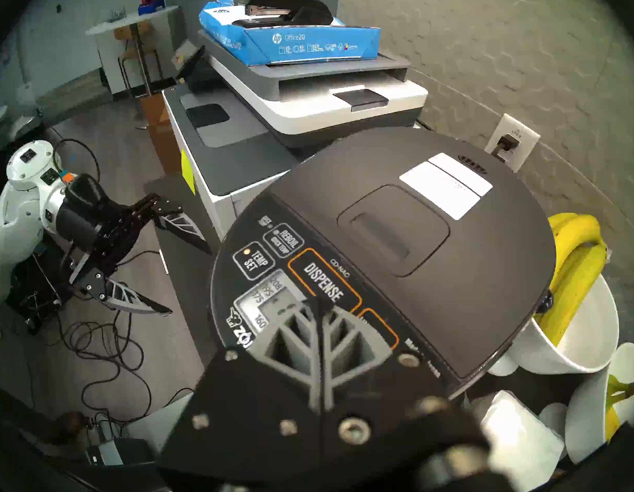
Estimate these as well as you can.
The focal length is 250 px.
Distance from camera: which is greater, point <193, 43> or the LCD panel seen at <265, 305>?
point <193, 43>

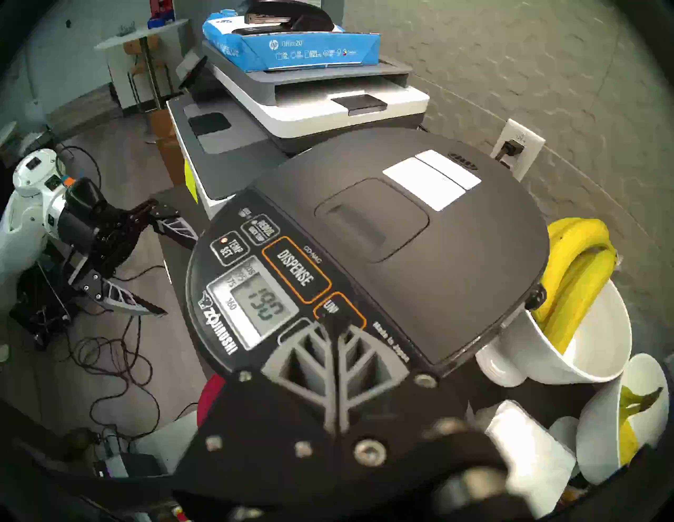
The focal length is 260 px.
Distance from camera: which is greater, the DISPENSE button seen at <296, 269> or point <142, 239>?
point <142, 239>

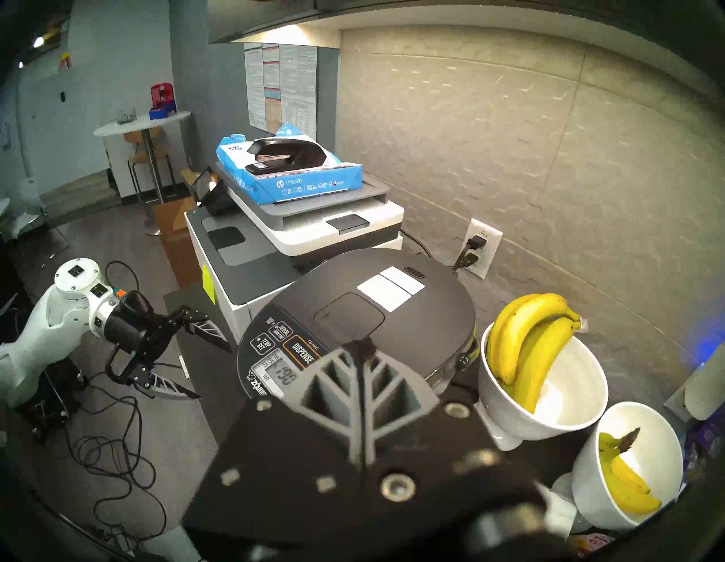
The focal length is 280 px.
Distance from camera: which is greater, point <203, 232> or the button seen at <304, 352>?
point <203, 232>

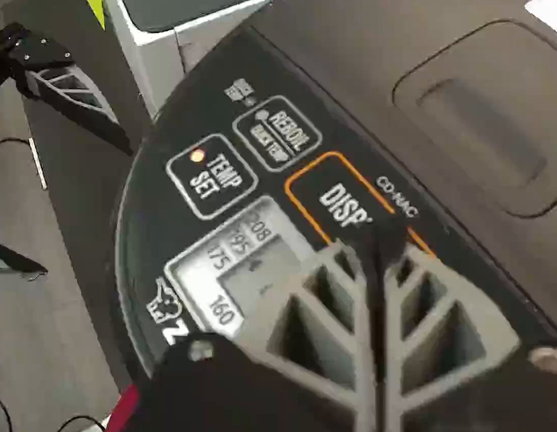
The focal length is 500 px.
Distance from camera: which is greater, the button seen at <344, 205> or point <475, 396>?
button seen at <344, 205>

